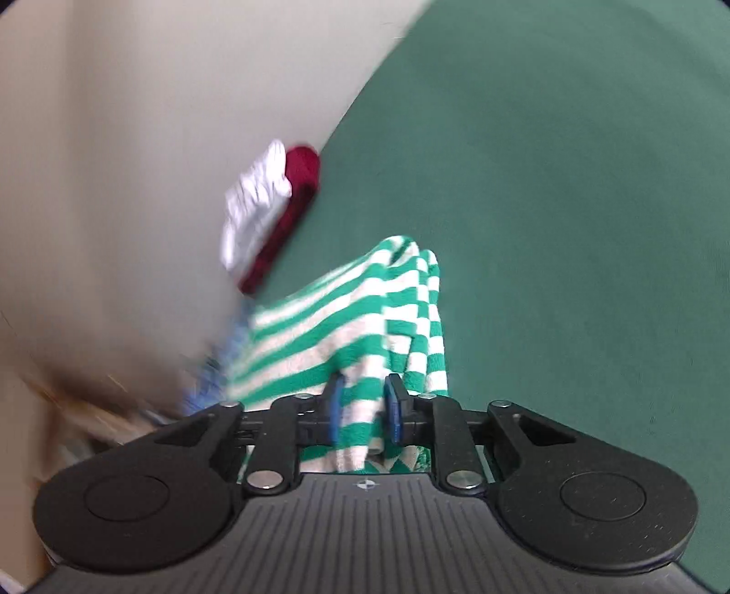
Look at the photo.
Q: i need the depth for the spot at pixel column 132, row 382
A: 139.0 cm.
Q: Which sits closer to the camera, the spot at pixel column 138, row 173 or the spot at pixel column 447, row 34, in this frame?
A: The spot at pixel column 447, row 34.
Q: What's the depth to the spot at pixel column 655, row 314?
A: 9.5 cm.
